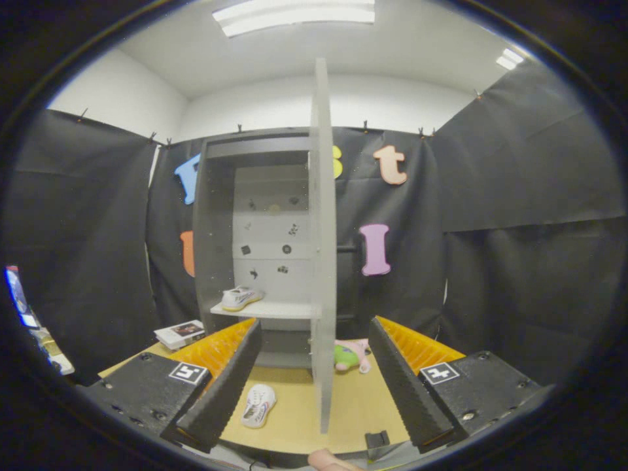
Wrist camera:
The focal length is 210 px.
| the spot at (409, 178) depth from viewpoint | 1037 mm |
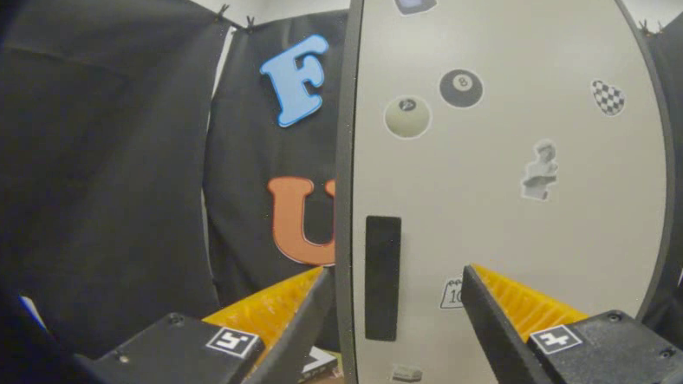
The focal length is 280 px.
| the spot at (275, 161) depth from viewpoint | 1032 mm |
